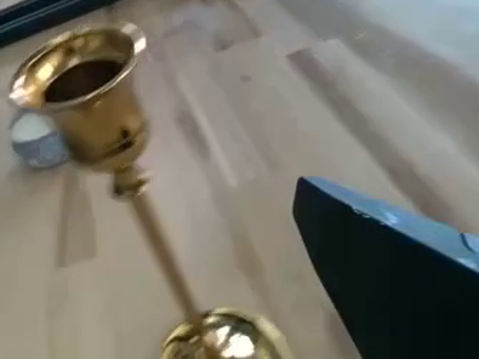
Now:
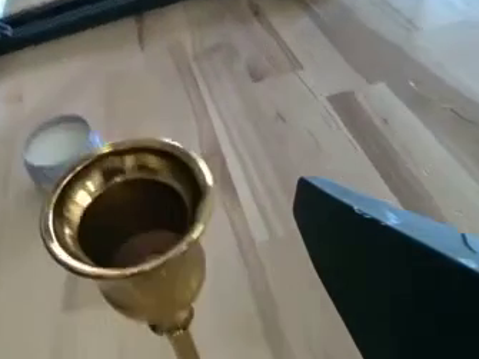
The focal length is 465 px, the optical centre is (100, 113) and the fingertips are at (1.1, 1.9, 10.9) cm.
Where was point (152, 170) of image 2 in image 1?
[99, 49]
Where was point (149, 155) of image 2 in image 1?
[96, 36]
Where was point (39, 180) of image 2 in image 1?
[27, 156]
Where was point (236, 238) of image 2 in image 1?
[209, 187]
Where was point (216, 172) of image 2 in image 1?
[188, 133]
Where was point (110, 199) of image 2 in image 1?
[70, 82]
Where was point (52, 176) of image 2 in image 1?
[38, 148]
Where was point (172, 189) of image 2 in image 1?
[114, 62]
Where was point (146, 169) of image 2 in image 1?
[95, 49]
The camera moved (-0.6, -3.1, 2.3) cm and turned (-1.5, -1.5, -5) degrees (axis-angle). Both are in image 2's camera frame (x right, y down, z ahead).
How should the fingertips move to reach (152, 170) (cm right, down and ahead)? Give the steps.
Same point in image 1: (99, 49)
Lens distortion: small
Without the rotation = (99, 49) rotated by (1.5, 1.5, 5) degrees = (117, 37)
Parallax in y = 37 - 170 = -133 px
Pixels from centre = 37 - 113 = -76 px
Depth = (focal length * move down - pixels from centre * move ahead) / parallax = (465 * (-3.1) - (-76) * 2.3) / (-133) = (-1441.5 - (-174.8)) / (-133) = -1266.7 / (-133) = 9.5 cm
Right of the camera = (x - centre x) * depth / focal length = (152 - 100) * 9.5 / 465 = 1.1 cm
Down from the camera = (y - centre y) * depth / focal length = (170 - 113) * 9.5 / 465 = 1.2 cm
Offset = (right, down, depth) - fingertips = (1.1, 1.2, 9.5) - (1.1, 1.9, 10.9) = (0.0, -0.7, -1.4) cm
Would the fingertips close on that exact spot? maybe
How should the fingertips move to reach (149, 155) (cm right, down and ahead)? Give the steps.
Same point in image 1: (96, 36)
Lens distortion: small
Without the rotation = (96, 36) rotated by (1.5, 1.5, 5) degrees = (115, 24)
Parallax in y = 24 - 155 = -131 px
Pixels from centre = 24 - 113 = -89 px
Depth = (focal length * move down - pixels from centre * move ahead) / parallax = (465 * (-3.1) - (-89) * 2.3) / (-131) = (-1441.5 - (-204.7)) / (-131) = -1236.8 / (-131) = 9.4 cm
Right of the camera = (x - centre x) * depth / focal length = (149 - 100) * 9.4 / 465 = 1.0 cm
Down from the camera = (y - centre y) * depth / focal length = (155 - 113) * 9.4 / 465 = 0.8 cm
Offset = (right, down, depth) - fingertips = (1.0, 0.8, 9.4) - (1.1, 1.9, 10.9) = (-0.1, -1.1, -1.5) cm
Would the fingertips close on that exact spot? maybe
